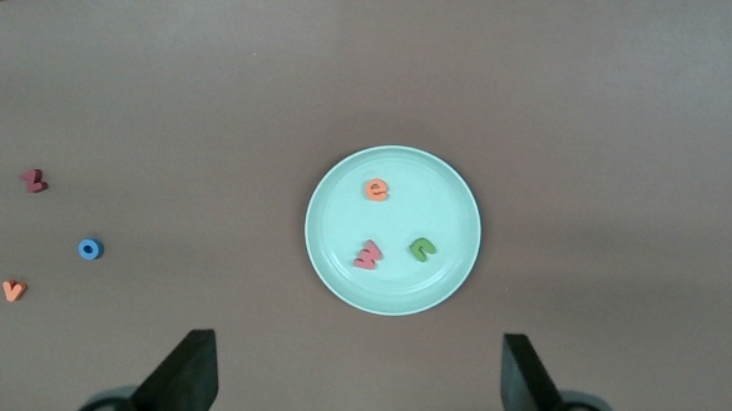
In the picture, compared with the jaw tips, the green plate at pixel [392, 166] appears higher.
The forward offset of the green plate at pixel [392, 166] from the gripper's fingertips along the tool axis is 0.395 metres.
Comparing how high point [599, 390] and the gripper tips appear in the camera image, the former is lower.
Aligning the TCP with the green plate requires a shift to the right.
